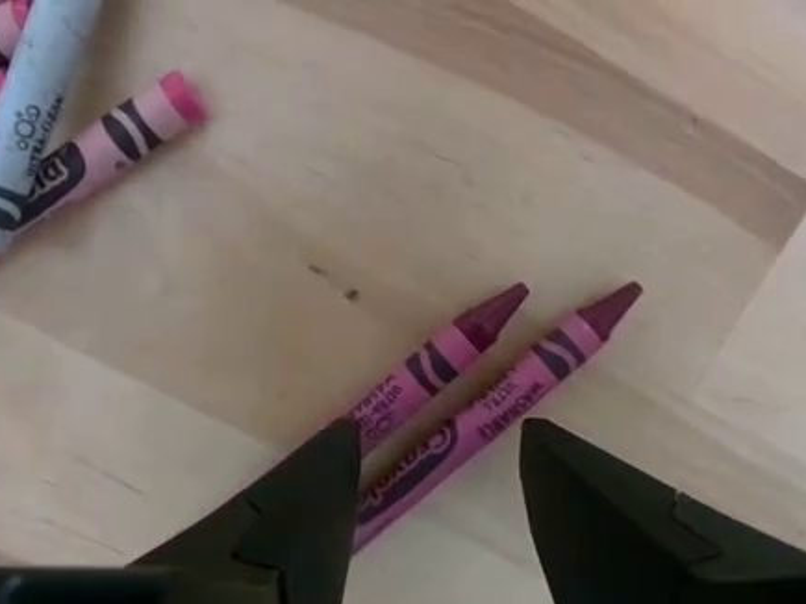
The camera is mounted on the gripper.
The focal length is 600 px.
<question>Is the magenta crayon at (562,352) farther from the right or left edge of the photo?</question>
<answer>left</answer>
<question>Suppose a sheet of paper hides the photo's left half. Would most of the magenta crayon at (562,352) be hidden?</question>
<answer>no</answer>
